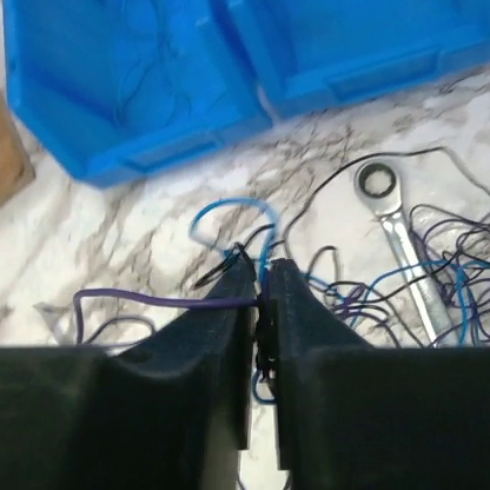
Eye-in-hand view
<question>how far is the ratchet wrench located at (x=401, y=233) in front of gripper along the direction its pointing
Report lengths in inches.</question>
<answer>4.2 inches</answer>
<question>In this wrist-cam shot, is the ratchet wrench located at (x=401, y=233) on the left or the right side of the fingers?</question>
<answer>right</answer>
